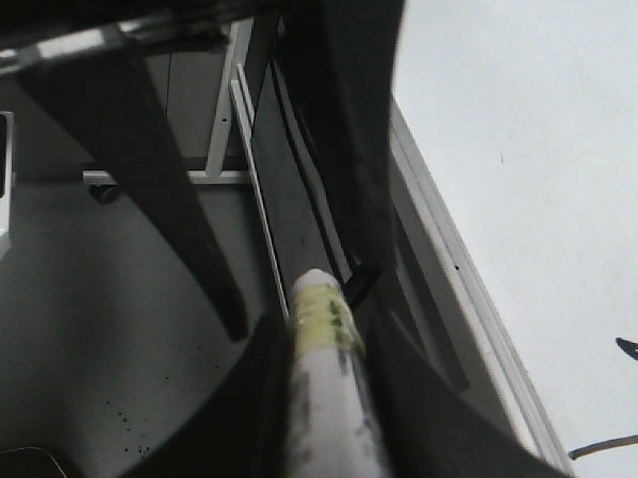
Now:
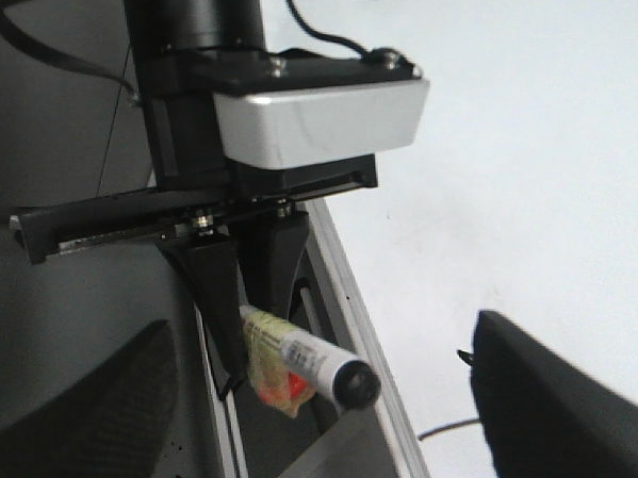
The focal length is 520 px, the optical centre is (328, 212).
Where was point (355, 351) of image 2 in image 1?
[472, 338]
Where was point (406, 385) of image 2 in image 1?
[545, 383]
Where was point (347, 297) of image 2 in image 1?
[456, 267]
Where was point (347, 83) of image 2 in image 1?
out of view
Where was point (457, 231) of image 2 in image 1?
[604, 175]
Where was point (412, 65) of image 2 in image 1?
moved
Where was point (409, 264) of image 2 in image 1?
[537, 222]
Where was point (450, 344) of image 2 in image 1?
[604, 329]
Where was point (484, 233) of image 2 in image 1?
out of view
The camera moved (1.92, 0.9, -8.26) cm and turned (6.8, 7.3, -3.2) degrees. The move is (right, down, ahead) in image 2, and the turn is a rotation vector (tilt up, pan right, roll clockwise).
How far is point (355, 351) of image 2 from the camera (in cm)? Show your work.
Same point in image 1: (472, 338)
Lens distortion: small
Without the rotation = (472, 338) rotated by (-6.8, -7.3, 3.2) degrees = (398, 408)
Parallax in y = 408 − 351 = 57 px
Pixels from centre = 408 − 212 = 196 px
Depth = (focal length × move down − pixels from centre × move ahead) ÷ parallax = (520 × 0.9 − 196 × (-8.26)) ÷ 57 = (468 − (-1618.96)) ÷ 57 = 2086.96 ÷ 57 = 36.6 cm
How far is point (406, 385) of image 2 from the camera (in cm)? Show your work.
Same point in image 1: (545, 383)
Lens distortion: small
Without the rotation = (545, 383) rotated by (-6.8, -7.3, 3.2) degrees = (468, 456)
Parallax in y = 456 − 385 = 71 px
Pixels from centre = 456 − 212 = 244 px
Depth = (focal length × move down − pixels from centre × move ahead) ÷ parallax = (520 × 0.9 − 244 × (-8.26)) ÷ 71 = (468 − (-2015.44)) ÷ 71 = 2483.44 ÷ 71 = 35.0 cm
